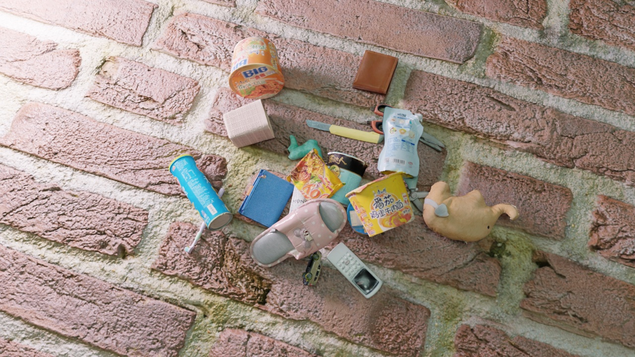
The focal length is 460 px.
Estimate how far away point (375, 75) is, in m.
1.269
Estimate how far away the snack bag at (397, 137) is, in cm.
119.9
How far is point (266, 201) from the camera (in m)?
1.165
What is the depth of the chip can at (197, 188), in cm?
116.8
